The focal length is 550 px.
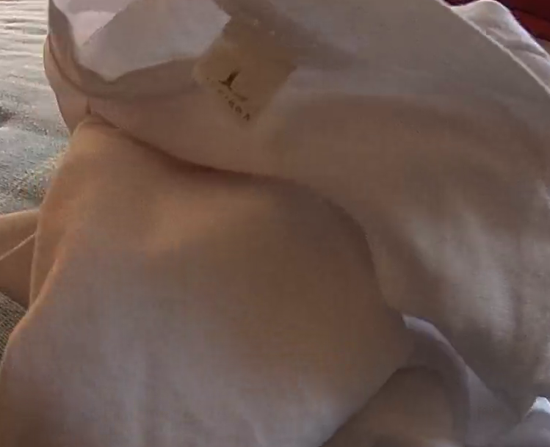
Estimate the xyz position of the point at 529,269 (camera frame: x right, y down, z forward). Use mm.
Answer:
(39, 6, 78)

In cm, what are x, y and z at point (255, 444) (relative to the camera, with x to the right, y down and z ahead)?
(-0.3, 3.0, 7.1)

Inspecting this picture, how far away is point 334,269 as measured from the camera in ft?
0.259

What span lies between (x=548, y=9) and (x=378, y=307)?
29.25 inches

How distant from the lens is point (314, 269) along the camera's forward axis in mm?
79

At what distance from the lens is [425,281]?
0.074 m

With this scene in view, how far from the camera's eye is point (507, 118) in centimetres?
7.4

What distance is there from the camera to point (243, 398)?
0.073 metres

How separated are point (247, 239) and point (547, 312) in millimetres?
48

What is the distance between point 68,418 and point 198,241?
31 mm

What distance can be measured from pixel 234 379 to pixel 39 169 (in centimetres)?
22.8

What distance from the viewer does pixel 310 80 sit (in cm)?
7.8

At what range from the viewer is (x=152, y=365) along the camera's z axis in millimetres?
72

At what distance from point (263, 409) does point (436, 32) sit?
0.194 ft

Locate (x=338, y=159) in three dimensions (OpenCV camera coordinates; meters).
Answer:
(0.009, -0.009, 0.077)

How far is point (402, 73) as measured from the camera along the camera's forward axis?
75 millimetres

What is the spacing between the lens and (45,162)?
0.268 meters
